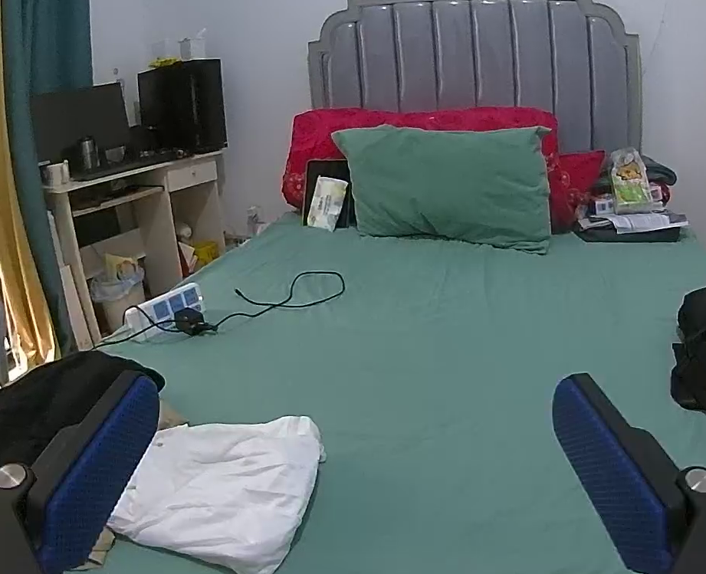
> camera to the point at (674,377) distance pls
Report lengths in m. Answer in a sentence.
The range from the camera to the point at (674,377) is 0.64 metres.
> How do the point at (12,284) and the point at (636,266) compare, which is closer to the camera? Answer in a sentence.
Of the point at (12,284) and the point at (636,266), the shallower in depth is the point at (636,266).
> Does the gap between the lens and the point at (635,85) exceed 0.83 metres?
yes
